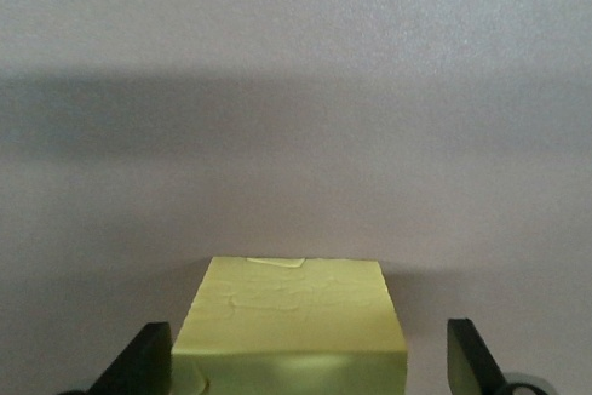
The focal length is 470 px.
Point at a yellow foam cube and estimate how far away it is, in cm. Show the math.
Pixel: (288, 351)
Endpoints: (173, 351), (406, 351)
Span in the image = 406 − 173 = 233 px
Real span ≈ 6.2 cm
Depth = focal length × real span ÷ span in the image = 470 × 6.2 ÷ 233 = 12.5 cm
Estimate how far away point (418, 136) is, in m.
0.175
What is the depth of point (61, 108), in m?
0.161
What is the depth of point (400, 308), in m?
0.189
